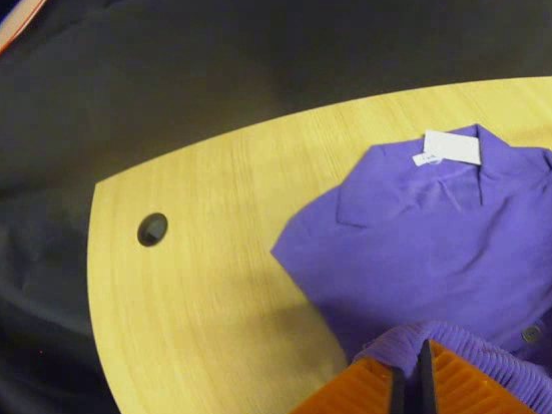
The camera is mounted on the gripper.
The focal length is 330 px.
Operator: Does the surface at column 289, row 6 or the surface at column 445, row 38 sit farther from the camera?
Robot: Farther: the surface at column 445, row 38
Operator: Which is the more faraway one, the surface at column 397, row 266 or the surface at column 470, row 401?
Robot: Looks like the surface at column 397, row 266.
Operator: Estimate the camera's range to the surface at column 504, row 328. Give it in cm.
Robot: About 26.3 centimeters from the camera.
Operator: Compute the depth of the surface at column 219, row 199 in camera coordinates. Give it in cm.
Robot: Its depth is about 49.0 centimeters.
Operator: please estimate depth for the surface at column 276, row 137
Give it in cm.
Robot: Its depth is about 52.6 centimeters.
